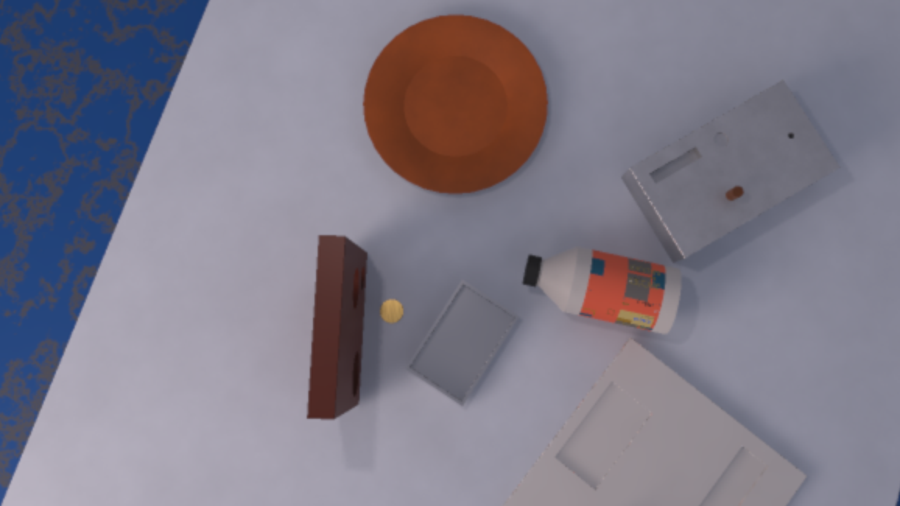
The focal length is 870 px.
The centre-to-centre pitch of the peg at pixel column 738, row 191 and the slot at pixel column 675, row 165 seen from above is 60 mm.
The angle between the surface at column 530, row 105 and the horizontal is 13 deg.
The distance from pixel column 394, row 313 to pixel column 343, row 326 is 136 mm.
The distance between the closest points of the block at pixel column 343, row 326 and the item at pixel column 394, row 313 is 16 mm.
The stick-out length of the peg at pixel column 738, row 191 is 22 mm.
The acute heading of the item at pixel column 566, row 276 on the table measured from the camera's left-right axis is 13 deg.
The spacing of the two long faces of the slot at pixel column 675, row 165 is 12 mm.
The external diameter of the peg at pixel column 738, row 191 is 11 mm.
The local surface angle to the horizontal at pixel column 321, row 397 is 0 deg.
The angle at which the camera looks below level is 85 deg.
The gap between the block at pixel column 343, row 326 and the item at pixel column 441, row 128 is 82 mm.
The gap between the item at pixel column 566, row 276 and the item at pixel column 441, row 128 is 80 mm.
